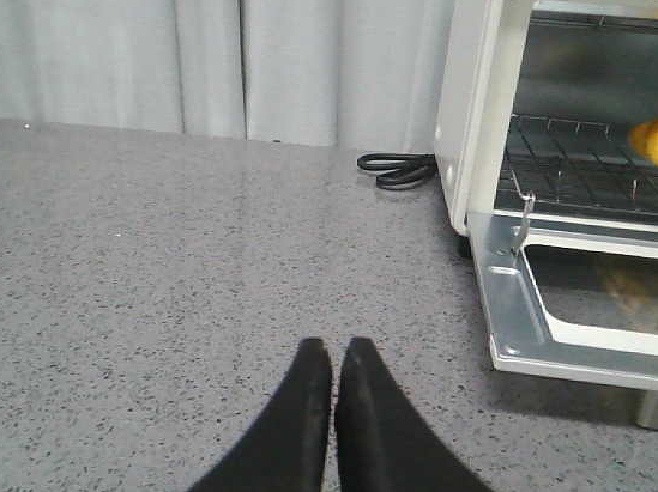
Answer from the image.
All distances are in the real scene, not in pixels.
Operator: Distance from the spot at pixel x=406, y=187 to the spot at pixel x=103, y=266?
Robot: 29.3 centimetres
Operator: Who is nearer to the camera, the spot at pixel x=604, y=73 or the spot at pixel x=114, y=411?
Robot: The spot at pixel x=114, y=411
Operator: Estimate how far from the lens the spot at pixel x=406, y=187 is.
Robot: 57.0 centimetres
